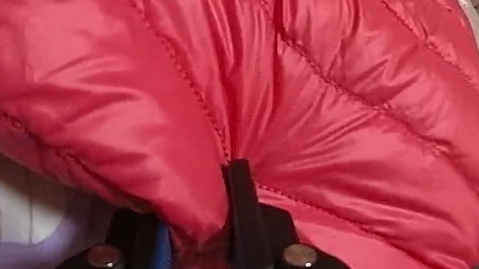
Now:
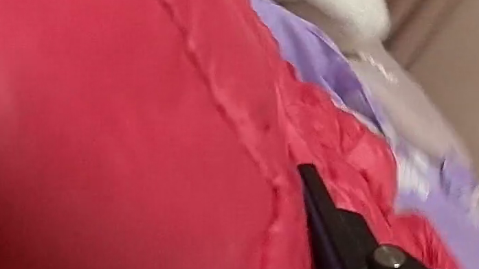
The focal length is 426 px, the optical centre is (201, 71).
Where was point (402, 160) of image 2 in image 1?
hidden
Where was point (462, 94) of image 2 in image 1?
out of view
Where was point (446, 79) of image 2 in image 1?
out of view
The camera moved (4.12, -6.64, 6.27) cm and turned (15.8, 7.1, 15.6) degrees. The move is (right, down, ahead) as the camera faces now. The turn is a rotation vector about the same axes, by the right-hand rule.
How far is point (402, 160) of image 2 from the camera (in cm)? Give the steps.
Same point in image 1: hidden, so can't triangulate
Depth ≈ 58.2 cm
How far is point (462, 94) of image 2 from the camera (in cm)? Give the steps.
Same point in image 1: out of view, so can't triangulate
Depth ≈ 134.1 cm
